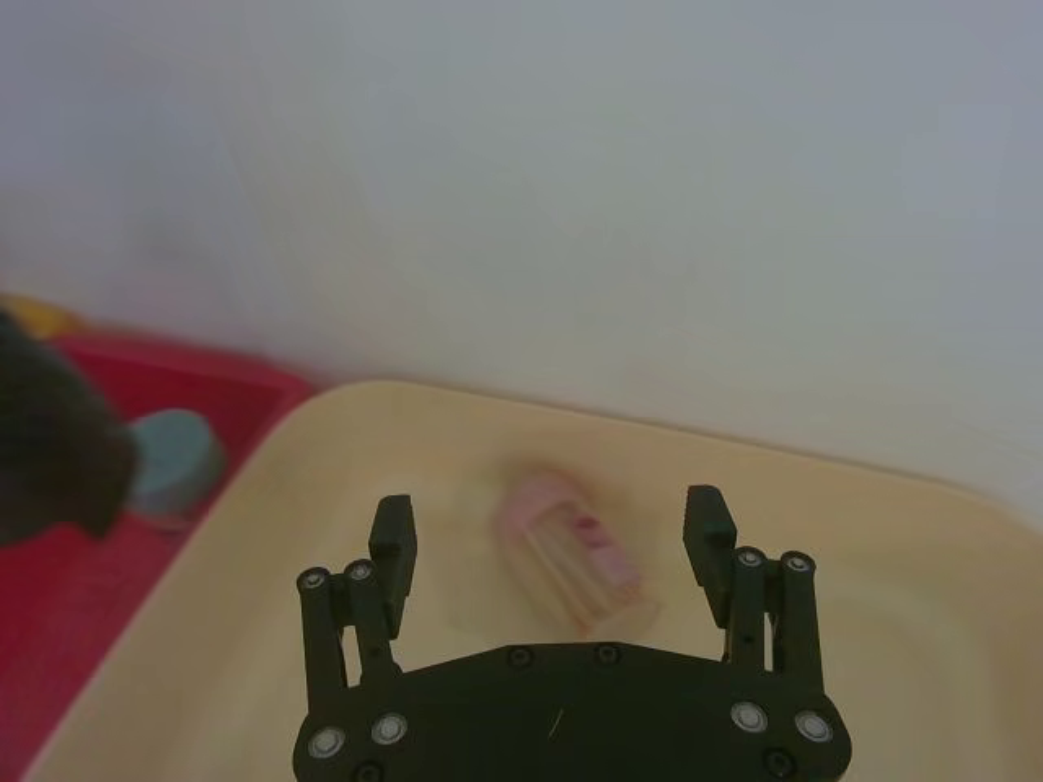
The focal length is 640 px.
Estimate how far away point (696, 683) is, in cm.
10.7
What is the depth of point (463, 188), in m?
0.247
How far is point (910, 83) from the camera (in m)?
0.168
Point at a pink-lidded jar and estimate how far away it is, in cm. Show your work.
Pixel: (566, 557)
Edge pixels: (531, 594), (610, 536)
Apparent size = √((610 - 531)² + (594 - 536)²) = 98 px
True size ≈ 4.5 cm
Distance from the camera = focal length × true size / apparent size = 640 × 4.5 / 98 = 29.4 cm
